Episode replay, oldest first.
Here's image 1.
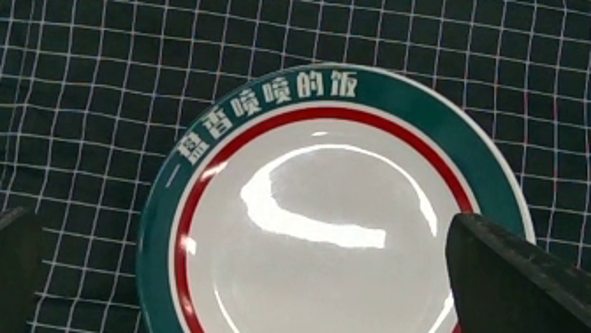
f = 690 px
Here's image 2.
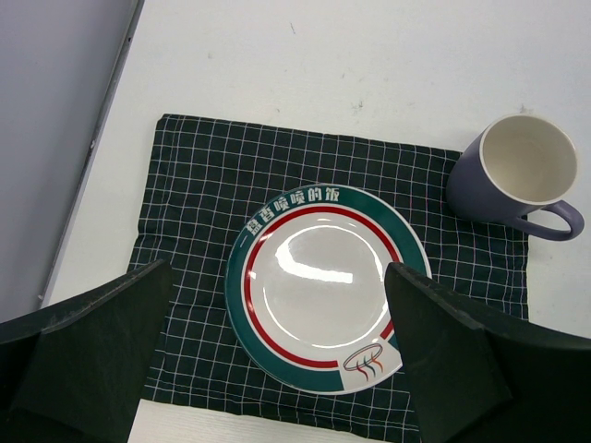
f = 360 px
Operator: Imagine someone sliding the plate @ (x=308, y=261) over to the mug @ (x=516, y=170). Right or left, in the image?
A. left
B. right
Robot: B
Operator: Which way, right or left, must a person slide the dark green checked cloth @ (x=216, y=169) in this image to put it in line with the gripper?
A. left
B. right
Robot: B
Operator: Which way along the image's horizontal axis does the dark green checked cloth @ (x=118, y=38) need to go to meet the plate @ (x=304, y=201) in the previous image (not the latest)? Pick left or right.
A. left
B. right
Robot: B
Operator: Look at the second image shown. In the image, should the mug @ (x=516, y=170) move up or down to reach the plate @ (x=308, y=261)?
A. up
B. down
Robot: B
